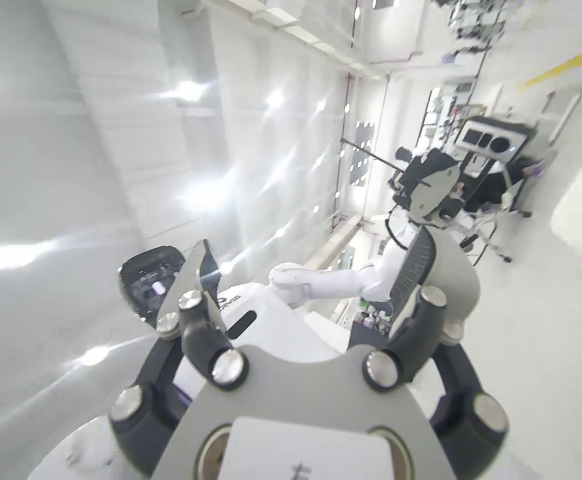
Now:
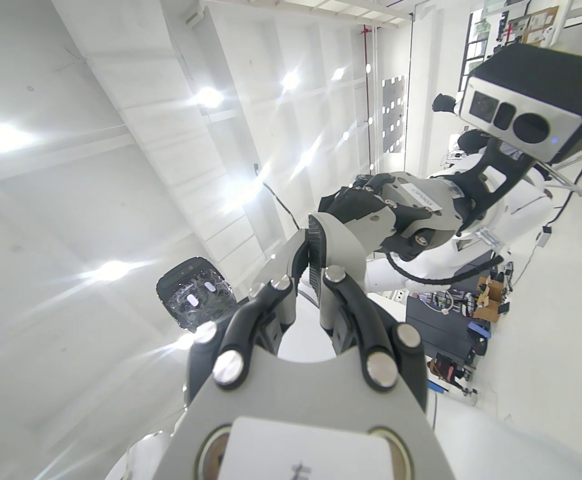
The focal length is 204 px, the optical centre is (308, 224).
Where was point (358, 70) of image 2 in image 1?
[338, 108]
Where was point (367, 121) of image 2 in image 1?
[339, 153]
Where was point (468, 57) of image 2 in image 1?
[425, 123]
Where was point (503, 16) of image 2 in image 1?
[453, 99]
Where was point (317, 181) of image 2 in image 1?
[288, 197]
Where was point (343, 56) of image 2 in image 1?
[326, 92]
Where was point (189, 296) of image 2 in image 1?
[155, 284]
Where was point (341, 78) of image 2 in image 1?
[323, 110]
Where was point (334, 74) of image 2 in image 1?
[317, 105]
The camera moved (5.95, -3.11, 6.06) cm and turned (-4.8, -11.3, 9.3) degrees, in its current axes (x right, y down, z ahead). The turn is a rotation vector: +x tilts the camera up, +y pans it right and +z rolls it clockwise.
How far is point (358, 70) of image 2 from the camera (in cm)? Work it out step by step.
Same point in image 1: (338, 108)
Lens distortion: small
Without the rotation = (338, 108) rotated by (4.8, 11.3, -9.3) degrees = (361, 71)
Parallax in x = 361 - 358 = 3 px, too small to triangulate
Estimated depth: about 630.3 cm
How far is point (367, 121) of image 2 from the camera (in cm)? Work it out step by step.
Same point in image 1: (339, 153)
Lens distortion: small
Without the rotation = (339, 153) rotated by (4.8, 11.3, -9.3) degrees = (369, 121)
Parallax in x = 369 - 367 = 2 px, too small to triangulate
Estimated depth: about 700.2 cm
